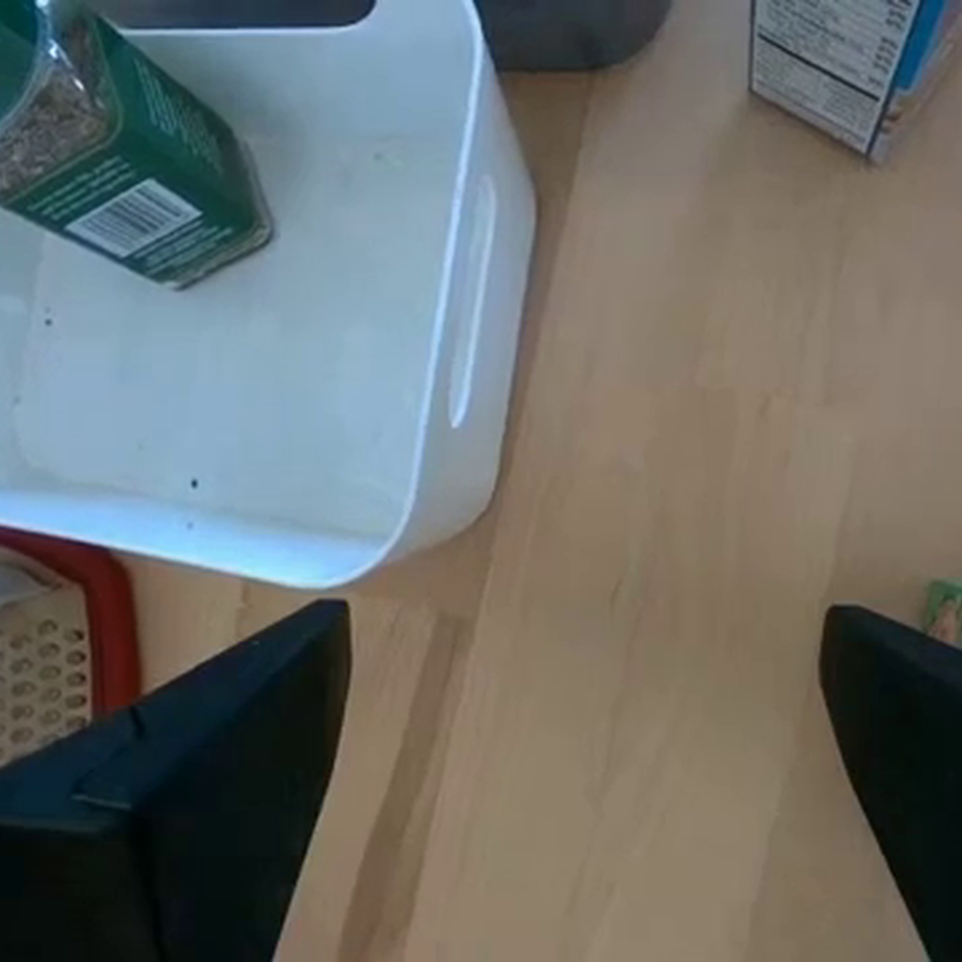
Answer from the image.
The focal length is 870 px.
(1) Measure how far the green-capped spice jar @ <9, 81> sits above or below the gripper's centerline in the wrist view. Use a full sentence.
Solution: In the end effector frame, the vertical misalignment between the approach axis and the green-capped spice jar @ <9, 81> is 7.5 cm up.
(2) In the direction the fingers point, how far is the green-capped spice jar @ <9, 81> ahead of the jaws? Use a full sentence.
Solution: Ignoring sideways offset, the green-capped spice jar @ <9, 81> is ahead of the fingertips along the approach axis by 10.9 cm.
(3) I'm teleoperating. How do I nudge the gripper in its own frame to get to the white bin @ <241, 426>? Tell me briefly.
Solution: Go 9.5 cm left, 2.1 cm down and 17.3 cm forward.
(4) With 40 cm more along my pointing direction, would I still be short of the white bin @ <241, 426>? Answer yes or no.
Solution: no
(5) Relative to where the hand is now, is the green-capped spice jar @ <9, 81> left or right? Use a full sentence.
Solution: To line up with the green-capped spice jar @ <9, 81>, the gripper must shift left.
